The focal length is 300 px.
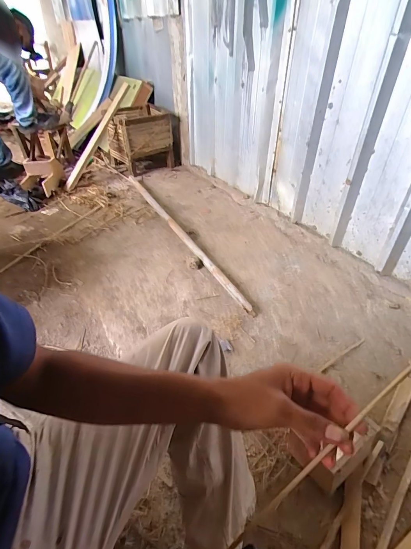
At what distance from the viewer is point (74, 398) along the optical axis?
363mm

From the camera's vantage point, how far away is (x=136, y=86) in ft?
7.404

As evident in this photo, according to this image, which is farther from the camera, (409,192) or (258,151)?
(258,151)

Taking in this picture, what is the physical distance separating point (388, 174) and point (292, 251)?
0.480m

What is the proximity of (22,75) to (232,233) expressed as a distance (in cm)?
160.5

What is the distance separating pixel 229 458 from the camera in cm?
56.0

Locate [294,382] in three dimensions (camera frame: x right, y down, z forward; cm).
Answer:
(9.0, 10.8, 30.3)

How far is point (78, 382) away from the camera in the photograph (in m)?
0.358

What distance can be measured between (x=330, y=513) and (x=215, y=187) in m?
1.730

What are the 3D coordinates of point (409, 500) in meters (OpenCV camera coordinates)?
(0.442, 0.488, 0.650)

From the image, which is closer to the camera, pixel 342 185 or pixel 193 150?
pixel 342 185

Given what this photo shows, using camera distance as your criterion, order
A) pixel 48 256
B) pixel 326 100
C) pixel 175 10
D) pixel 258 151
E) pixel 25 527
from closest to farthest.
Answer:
pixel 25 527 → pixel 326 100 → pixel 48 256 → pixel 258 151 → pixel 175 10

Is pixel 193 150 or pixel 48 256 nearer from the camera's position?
pixel 48 256

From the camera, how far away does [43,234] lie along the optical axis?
5.087 feet

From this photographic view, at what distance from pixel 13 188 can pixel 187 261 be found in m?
1.156

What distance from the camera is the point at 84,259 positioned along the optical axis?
4.582ft

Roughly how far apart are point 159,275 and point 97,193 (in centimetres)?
88.8

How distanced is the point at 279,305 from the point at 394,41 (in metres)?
0.930

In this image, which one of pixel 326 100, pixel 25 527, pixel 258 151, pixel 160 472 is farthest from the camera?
pixel 258 151

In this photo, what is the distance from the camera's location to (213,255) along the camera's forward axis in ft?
4.601

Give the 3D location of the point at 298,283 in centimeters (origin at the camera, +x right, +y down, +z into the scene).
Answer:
(38.3, 3.6, 123.1)

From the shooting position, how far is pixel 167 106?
7.690ft

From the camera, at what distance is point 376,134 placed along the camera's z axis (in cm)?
108.8
